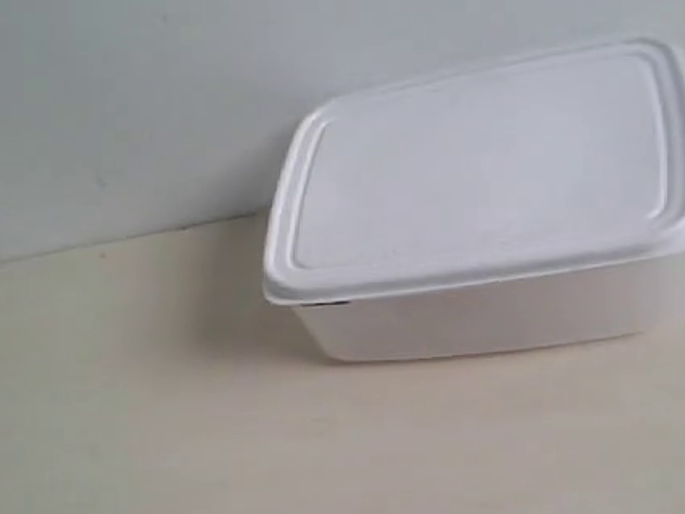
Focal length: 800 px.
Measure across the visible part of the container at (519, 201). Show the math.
True span ≈ 13.9 cm
Opposite edges: (464, 70), (506, 349)
Apparent span = √((506 - 464)² + (349 - 70)²) = 282 px
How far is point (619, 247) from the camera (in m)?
0.297
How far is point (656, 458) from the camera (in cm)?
31.4
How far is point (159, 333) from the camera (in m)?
0.450
